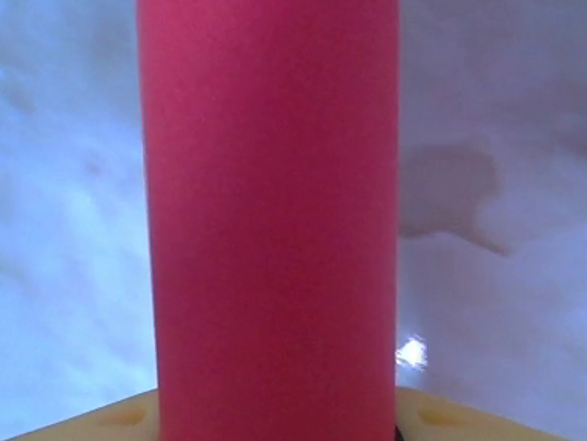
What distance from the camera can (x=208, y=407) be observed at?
6.3cm

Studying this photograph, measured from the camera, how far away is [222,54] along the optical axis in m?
0.06

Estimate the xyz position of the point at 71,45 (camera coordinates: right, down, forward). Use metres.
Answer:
(-0.090, -0.071, 0.239)

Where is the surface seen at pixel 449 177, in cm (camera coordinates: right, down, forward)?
(4.0, -1.1, 15.4)

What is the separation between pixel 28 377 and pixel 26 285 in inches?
2.17

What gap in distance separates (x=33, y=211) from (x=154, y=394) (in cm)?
22.6

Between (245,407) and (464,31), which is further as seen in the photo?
(464,31)

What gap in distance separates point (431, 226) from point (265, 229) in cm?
11.0

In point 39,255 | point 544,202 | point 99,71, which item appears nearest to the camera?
point 544,202

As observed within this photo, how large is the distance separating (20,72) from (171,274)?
0.797ft

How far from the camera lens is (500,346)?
15.7 cm

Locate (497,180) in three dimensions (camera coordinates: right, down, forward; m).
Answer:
(0.049, -0.010, 0.147)

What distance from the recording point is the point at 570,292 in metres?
0.14

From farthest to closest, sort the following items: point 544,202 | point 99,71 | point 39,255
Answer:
1. point 39,255
2. point 99,71
3. point 544,202

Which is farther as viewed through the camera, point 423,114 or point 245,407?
point 423,114

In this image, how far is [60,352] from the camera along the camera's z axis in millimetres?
296

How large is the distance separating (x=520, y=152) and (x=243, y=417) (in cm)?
10.6

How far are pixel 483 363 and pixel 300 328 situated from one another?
0.377 feet

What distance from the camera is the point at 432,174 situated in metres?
0.16

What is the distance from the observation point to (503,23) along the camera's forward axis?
0.452ft

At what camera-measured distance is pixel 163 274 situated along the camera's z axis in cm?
6.2

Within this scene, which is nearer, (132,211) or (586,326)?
(586,326)

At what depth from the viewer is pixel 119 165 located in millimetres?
236
